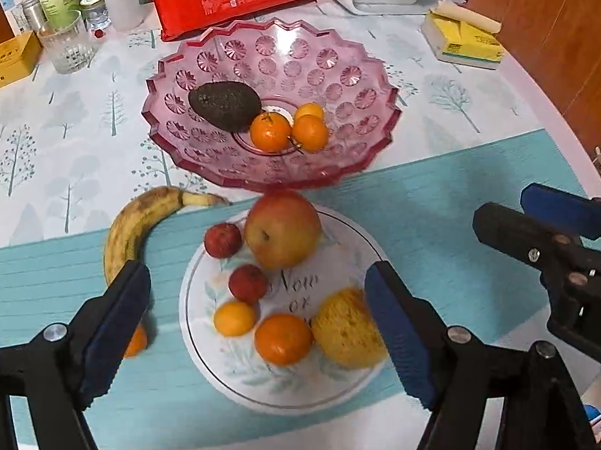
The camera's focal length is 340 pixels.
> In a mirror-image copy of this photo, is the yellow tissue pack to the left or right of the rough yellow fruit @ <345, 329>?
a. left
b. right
a
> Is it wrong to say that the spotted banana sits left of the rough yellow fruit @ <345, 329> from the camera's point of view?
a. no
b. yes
a
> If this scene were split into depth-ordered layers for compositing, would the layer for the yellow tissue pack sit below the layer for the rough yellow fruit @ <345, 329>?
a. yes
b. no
a
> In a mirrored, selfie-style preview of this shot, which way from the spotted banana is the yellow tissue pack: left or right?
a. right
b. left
b
